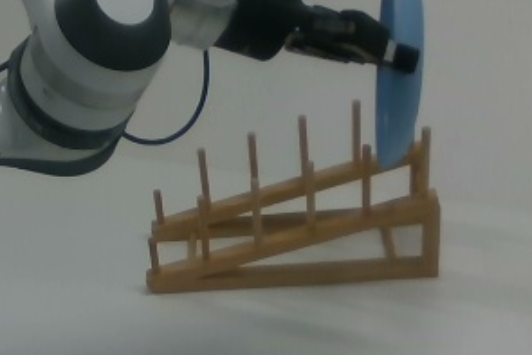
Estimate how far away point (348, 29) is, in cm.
85.4
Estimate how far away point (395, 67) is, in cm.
92.2
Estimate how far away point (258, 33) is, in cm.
86.4
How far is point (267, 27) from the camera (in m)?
0.862
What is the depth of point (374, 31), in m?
0.870
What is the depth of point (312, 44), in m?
0.889
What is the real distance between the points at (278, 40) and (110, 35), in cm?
17.7
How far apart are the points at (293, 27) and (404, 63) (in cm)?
11.6
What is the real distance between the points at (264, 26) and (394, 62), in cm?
13.2
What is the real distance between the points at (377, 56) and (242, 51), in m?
0.109
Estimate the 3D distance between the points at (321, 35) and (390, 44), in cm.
7.8
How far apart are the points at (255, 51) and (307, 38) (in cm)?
4.6
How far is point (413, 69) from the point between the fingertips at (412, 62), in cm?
1.1
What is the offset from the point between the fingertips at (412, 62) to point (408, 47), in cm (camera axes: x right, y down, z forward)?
-0.6, -1.1, -1.2
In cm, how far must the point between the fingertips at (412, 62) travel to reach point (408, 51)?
2.2
